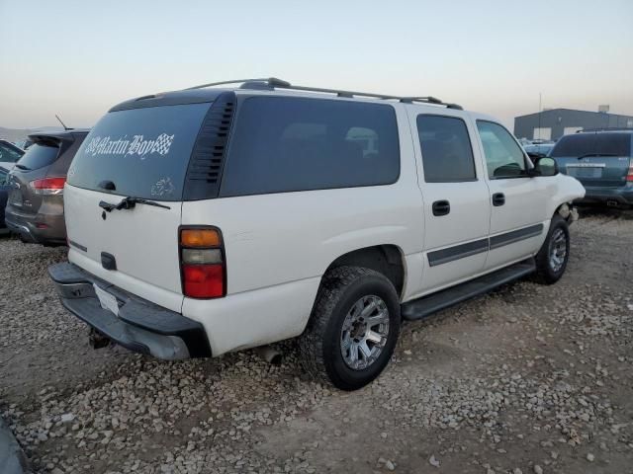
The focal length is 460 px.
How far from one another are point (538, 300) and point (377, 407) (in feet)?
8.45

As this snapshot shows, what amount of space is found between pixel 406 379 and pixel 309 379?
2.14 ft

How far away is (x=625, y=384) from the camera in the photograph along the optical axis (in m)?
3.02

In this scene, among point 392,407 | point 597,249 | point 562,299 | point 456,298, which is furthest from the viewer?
point 597,249

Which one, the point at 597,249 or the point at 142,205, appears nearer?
the point at 142,205

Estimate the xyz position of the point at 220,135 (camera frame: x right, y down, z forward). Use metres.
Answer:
(-0.48, -0.51, 2.31)

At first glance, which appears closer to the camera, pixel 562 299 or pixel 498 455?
pixel 498 455

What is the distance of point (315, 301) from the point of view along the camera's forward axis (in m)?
2.70

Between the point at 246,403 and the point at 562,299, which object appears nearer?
the point at 246,403

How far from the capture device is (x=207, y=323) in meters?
2.23

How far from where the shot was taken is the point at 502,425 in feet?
8.56

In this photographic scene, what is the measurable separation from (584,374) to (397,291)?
1376 mm

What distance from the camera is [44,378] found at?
3.10 m

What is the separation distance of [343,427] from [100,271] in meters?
1.72

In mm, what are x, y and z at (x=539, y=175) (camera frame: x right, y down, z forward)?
(2110, -585, 4344)

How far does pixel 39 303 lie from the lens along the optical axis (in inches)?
176

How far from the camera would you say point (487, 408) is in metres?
2.77

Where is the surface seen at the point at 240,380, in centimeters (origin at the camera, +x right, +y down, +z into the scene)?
(-51, 96, 308)

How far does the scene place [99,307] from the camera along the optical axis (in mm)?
2842

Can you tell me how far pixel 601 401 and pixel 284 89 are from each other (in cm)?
273

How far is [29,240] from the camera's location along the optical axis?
5258 millimetres

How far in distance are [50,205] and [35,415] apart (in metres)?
3.10

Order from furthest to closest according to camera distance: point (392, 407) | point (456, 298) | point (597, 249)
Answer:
point (597, 249) > point (456, 298) > point (392, 407)
